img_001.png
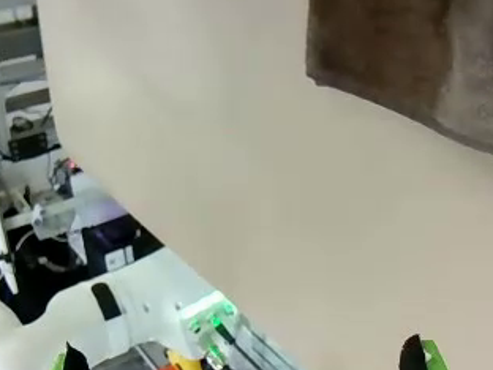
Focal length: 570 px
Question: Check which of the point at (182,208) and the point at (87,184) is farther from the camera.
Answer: point at (87,184)

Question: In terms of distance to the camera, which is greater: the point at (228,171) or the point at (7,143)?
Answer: point at (7,143)

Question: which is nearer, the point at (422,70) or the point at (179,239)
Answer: point at (422,70)

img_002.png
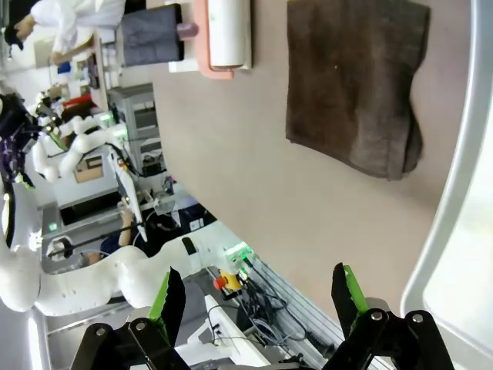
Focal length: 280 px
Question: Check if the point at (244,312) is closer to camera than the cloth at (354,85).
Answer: no

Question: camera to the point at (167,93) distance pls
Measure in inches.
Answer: 26.1

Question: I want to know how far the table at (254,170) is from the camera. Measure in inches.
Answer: 17.3

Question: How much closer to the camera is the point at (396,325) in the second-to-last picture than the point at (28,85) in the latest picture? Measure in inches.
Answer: 143.1

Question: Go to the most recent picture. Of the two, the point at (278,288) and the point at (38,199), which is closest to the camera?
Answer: point at (278,288)

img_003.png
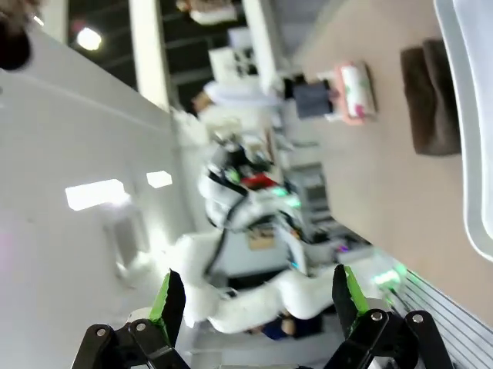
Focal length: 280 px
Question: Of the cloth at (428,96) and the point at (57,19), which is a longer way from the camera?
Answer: point at (57,19)

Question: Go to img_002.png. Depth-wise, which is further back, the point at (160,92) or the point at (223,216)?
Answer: point at (160,92)

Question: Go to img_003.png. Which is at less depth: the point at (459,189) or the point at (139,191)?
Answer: point at (459,189)

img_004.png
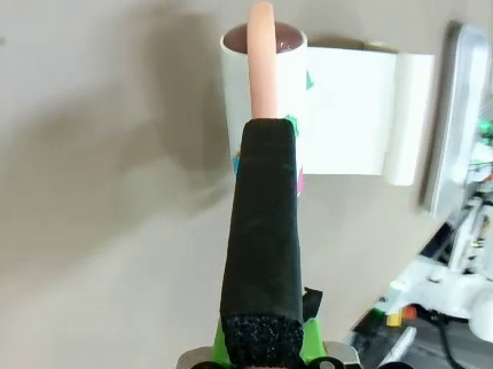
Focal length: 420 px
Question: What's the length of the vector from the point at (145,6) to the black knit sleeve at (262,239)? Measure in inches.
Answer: 5.9

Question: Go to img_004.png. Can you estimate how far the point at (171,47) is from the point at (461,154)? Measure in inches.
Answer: 33.2

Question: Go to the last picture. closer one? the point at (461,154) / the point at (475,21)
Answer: point at (475,21)

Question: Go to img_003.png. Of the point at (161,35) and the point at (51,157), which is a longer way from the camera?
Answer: point at (161,35)

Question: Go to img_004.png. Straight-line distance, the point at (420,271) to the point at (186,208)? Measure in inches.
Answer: 35.3

